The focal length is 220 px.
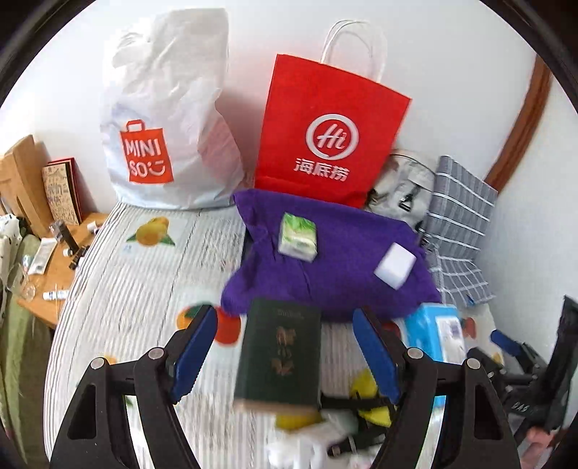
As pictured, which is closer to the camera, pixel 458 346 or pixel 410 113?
pixel 458 346

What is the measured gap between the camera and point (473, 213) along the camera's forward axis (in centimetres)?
38.2

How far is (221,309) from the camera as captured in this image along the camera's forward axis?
269 millimetres

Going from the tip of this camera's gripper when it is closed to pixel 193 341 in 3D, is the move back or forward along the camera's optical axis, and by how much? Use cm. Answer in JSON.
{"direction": "back", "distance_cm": 5.0}

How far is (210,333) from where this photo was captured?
9.9cm

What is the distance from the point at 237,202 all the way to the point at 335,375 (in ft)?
0.94

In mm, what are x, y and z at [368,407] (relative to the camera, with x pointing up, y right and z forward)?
(-179, 95, 193)

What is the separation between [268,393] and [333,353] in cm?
12.5

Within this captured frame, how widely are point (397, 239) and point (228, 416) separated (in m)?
0.42

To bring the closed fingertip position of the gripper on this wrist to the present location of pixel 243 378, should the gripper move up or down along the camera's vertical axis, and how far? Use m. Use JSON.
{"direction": "down", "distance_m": 0.080}

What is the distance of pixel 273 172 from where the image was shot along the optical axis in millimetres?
380

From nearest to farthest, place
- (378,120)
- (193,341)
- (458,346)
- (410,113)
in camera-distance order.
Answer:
(193,341), (458,346), (378,120), (410,113)

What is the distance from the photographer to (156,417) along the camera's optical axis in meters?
0.04

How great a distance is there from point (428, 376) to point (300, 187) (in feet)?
1.25

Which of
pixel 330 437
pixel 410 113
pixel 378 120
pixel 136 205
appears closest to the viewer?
pixel 330 437

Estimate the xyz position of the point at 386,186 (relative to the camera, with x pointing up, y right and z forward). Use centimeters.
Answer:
(13.5, 21.3, 42.1)

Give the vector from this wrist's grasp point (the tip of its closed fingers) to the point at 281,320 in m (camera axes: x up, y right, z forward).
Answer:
(-0.036, -0.004, 0.086)

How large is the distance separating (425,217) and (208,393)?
49.4cm

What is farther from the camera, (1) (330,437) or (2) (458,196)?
(2) (458,196)

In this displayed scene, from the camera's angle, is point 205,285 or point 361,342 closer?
point 361,342

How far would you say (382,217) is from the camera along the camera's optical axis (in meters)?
0.42

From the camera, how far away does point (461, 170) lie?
0.34 meters

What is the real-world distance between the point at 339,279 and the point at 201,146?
277mm

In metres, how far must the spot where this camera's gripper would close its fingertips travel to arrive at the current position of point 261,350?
0.09

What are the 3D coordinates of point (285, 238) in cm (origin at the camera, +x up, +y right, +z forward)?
(1.7, 0.1, 31.9)

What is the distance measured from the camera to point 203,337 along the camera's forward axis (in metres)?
0.09

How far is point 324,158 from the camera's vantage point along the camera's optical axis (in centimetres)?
35.1
